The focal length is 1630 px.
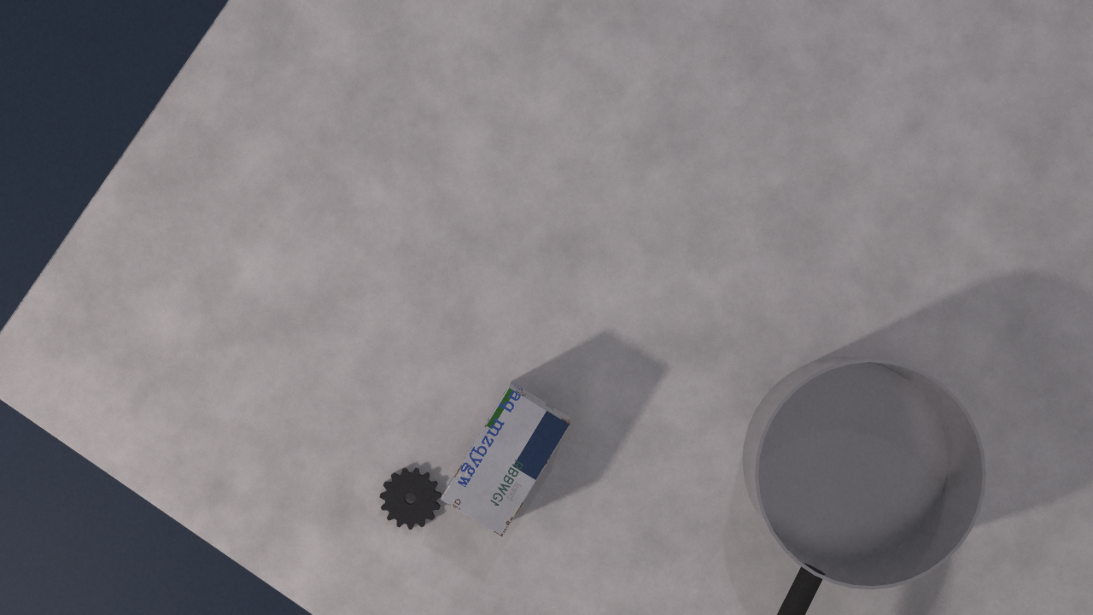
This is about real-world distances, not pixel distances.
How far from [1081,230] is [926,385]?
0.722 feet

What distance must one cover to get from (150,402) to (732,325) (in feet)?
1.80

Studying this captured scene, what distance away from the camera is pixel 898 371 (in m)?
1.49

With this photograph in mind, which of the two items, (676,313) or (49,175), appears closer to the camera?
(676,313)

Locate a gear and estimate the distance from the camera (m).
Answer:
(402, 506), 1.513 m

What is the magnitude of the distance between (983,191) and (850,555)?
0.36m

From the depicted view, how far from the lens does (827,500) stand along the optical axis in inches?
59.80

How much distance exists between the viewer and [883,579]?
1.43 m

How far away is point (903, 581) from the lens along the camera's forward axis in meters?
1.41

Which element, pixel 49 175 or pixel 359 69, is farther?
pixel 49 175

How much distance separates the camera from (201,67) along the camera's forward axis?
1517mm

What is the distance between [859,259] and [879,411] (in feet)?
0.47

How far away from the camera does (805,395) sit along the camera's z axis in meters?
1.52

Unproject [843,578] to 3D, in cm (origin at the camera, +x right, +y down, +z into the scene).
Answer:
(26.1, 23.8, 142.9)

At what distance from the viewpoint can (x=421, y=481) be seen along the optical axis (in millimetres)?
1512

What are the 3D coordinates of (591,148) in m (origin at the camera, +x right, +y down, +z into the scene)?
(0.042, -0.149, 1.518)

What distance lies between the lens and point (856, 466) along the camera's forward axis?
4.982 ft
